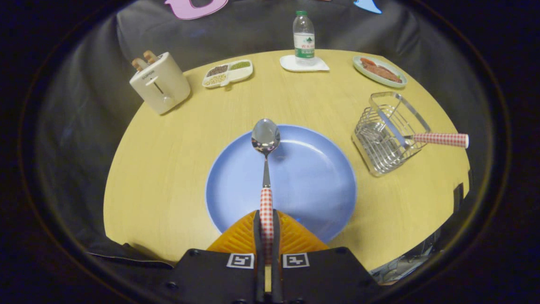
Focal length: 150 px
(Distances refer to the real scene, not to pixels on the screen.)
Length of the straight line joining pixel (165, 173) and pixel (262, 211)? No need to be exact.
0.23m.
In terms of distance to the camera, which is greater: pixel (221, 256) or pixel (343, 132)?
Pixel (343, 132).
Say whether pixel (322, 44) sits closer to the lens than pixel (165, 173) does. True or false?
False.
I need the actual distance from pixel (160, 59) to pixel (343, 132), not the on-screen one. No need to be exact.
0.49m.
camera to pixel (297, 183) distance pls
No need to be exact.
0.21m.
Compare the depth of pixel (262, 211) and pixel (160, 59); which is closer to the camera?
Pixel (262, 211).
Please compute the straight-line distance between pixel (221, 256) and pixel (297, 183). No need to be exact.
0.16m.
